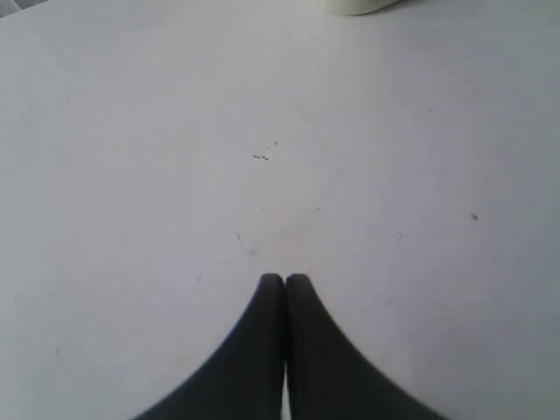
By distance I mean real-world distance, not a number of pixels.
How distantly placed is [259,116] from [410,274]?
178 millimetres

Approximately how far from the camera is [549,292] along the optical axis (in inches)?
7.79

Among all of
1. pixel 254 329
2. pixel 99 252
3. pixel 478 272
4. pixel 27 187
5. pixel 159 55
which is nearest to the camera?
pixel 254 329

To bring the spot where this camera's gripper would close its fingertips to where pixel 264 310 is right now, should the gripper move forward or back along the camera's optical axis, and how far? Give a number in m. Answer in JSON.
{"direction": "back", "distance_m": 0.026}

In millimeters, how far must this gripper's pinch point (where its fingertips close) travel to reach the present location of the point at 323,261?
123

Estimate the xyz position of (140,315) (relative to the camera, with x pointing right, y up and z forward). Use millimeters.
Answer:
(-79, -72, 249)

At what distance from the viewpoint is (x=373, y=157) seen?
0.283 m

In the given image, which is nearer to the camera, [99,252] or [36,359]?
[36,359]

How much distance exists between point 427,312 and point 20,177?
1.105 ft

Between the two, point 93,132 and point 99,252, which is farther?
point 93,132

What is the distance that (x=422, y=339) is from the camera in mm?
198

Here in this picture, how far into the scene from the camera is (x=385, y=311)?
212mm

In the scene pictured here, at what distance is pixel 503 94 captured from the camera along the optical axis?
0.289 m

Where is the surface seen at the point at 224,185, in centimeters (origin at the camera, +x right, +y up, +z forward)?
(-3.8, 0.3, 30.1)

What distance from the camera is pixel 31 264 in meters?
0.299

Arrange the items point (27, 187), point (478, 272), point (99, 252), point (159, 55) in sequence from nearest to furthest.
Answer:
point (478, 272) → point (99, 252) → point (27, 187) → point (159, 55)

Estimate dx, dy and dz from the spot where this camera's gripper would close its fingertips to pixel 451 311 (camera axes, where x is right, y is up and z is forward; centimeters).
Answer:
(7.9, -2.5, 8.4)

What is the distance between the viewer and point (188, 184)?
312 mm

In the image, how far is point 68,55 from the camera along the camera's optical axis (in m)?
0.499

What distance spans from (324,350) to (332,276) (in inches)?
6.14

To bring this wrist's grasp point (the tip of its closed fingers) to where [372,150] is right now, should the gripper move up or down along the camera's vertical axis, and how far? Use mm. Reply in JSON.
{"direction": "up", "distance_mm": 58}

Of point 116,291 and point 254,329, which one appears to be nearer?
point 254,329

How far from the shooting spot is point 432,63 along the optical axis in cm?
33.1

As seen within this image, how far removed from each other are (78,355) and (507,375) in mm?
216

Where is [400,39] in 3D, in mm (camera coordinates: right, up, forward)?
(101, 125, 360)

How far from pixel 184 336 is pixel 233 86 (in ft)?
0.740

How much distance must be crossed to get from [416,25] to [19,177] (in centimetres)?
35.8
